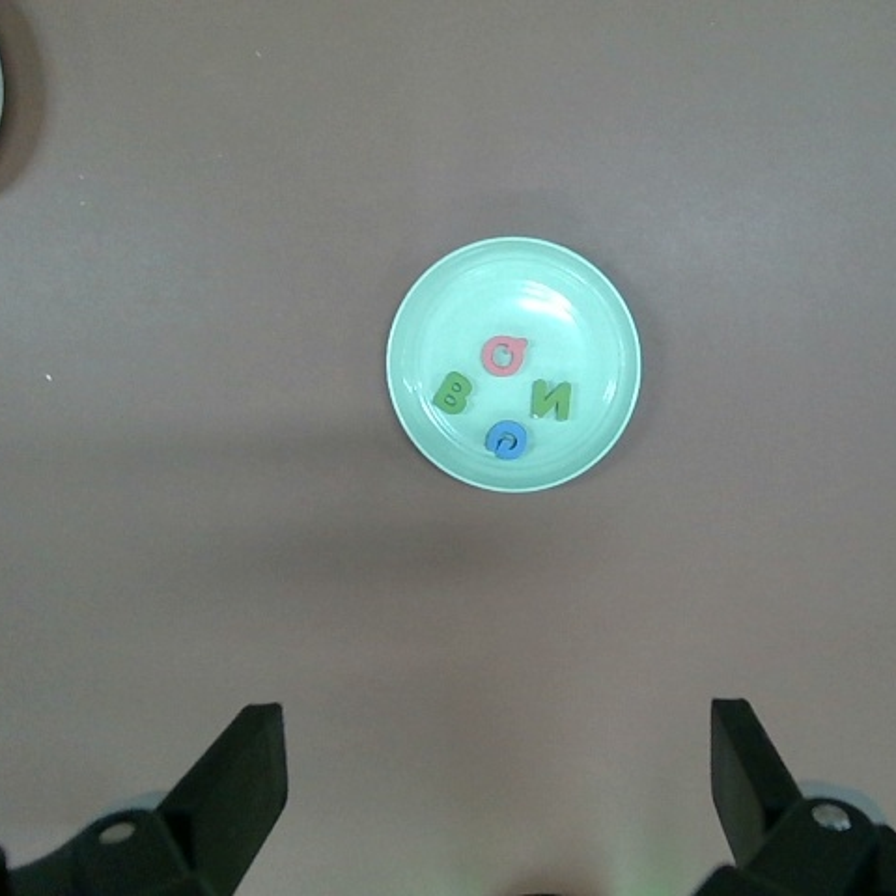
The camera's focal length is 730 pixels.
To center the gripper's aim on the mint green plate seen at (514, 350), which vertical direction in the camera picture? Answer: up
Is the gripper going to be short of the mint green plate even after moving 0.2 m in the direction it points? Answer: Yep
